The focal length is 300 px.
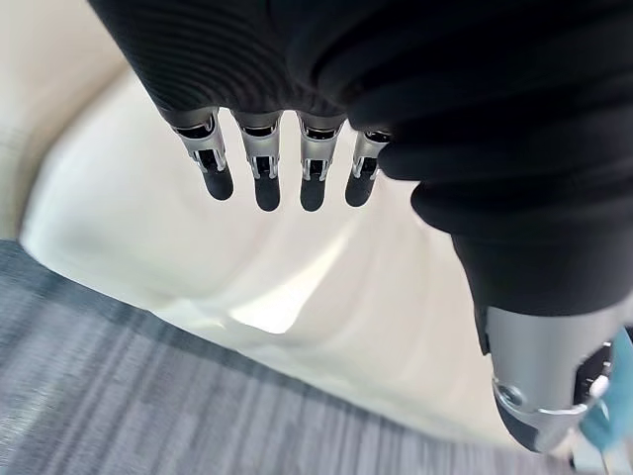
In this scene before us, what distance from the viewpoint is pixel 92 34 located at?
0.706 ft

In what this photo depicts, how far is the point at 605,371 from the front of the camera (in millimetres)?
84

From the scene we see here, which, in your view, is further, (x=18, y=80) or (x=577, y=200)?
(x=18, y=80)

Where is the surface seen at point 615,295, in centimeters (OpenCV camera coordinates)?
(6.2, 1.0, 6.4)

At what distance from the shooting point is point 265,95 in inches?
3.22

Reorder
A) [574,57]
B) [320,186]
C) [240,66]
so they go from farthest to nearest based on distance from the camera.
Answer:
[320,186]
[240,66]
[574,57]

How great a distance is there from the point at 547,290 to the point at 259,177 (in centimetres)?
13.9

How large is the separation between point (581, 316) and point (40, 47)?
1.035 feet

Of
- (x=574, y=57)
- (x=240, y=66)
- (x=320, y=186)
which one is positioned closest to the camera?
(x=574, y=57)

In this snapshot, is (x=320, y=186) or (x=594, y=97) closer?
(x=594, y=97)

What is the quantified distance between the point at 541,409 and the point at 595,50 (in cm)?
10.4

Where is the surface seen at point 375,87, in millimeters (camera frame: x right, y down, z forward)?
(10, -30, 57)

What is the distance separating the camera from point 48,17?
0.643 feet

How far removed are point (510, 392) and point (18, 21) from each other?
334mm

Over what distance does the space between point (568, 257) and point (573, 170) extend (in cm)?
2.0

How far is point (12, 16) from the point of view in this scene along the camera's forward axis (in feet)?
0.60

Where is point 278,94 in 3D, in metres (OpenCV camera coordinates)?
(-0.012, -0.041, 0.081)

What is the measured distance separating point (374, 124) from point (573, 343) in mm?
77

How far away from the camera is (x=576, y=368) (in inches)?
3.34

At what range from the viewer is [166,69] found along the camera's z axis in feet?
0.23

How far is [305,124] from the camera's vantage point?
0.376ft

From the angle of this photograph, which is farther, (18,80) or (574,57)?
(18,80)

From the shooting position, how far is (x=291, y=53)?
0.06 meters
